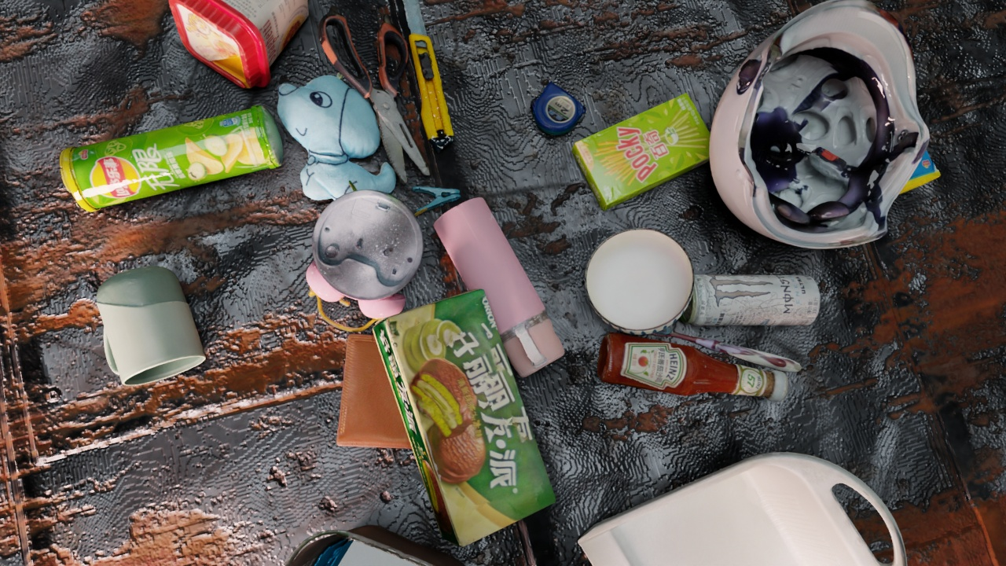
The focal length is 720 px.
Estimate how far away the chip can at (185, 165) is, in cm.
79.3
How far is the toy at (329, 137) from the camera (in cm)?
82.3
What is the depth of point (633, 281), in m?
0.768
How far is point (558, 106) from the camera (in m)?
0.848
